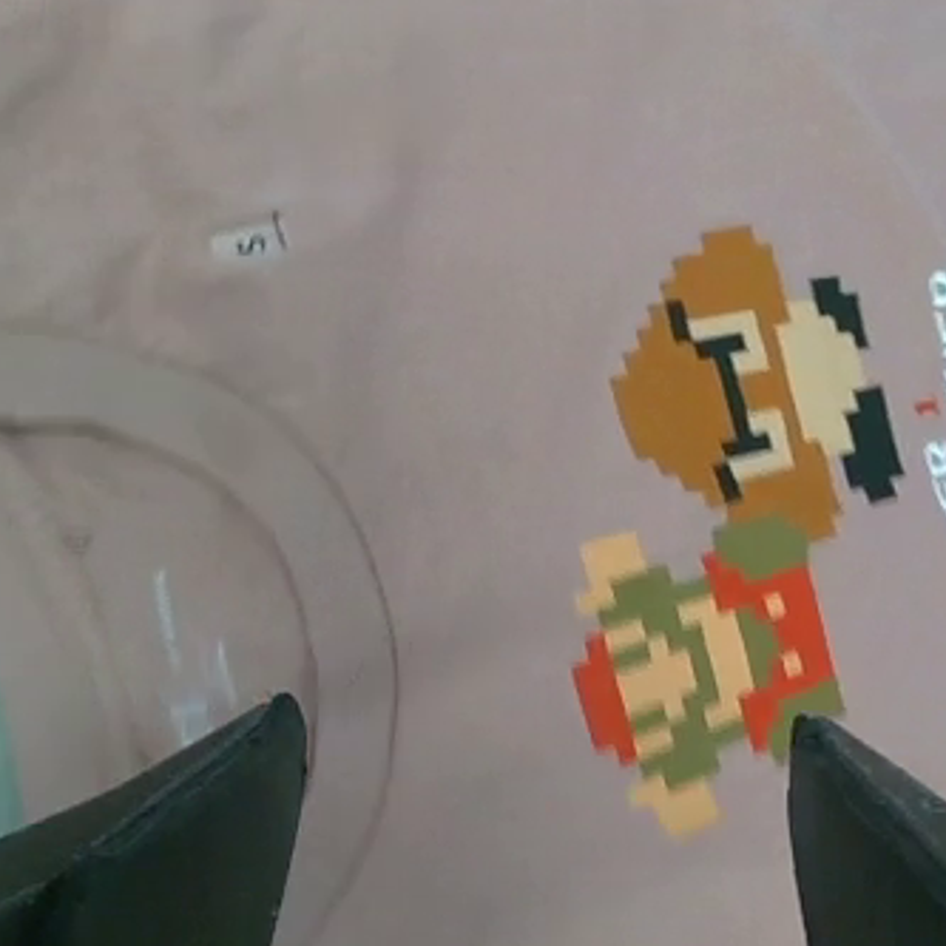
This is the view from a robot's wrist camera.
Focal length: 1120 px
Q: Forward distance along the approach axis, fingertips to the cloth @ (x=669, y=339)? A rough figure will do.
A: Around 8 in
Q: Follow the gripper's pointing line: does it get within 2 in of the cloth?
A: Nope
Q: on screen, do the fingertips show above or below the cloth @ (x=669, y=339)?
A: Below
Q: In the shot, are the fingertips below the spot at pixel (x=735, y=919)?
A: Nope
